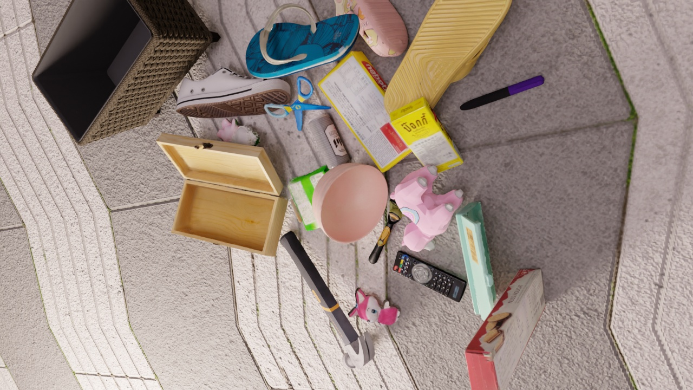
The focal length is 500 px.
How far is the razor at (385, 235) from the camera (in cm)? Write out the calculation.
Opposite edges: (394, 201), (372, 264)
Real span parallel to the image plane ≈ 12.7 cm
Span in pixels = √((394 − 372)² + (264 − 201)²) = 67 px
Depth = focal length × real span ÷ span in pixels = 500 × 12.7 ÷ 67 = 94.8 cm
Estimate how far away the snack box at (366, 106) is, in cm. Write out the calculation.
Opposite edges: (336, 64), (406, 156)
Real span parallel to the image plane ≈ 20.4 cm
Span in pixels = √((406 − 336)² + (156 − 64)²) = 116 px
Depth = focal length × real span ÷ span in pixels = 500 × 20.4 ÷ 116 = 87.9 cm
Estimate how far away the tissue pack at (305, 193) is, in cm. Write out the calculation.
Opposite edges: (321, 166), (310, 230)
Real span parallel to the image plane ≈ 12.8 cm
Span in pixels = √((321 − 310)² + (230 − 166)²) = 65 px
Depth = focal length × real span ÷ span in pixels = 500 × 12.8 ÷ 65 = 98.5 cm
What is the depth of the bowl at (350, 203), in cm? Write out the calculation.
Opposite edges: (350, 162), (350, 243)
Real span parallel to the image plane ≈ 14.6 cm
Span in pixels = 243 − 162 = 81 px
Depth = focal length × real span ÷ span in pixels = 500 × 14.6 ÷ 81 = 90.1 cm
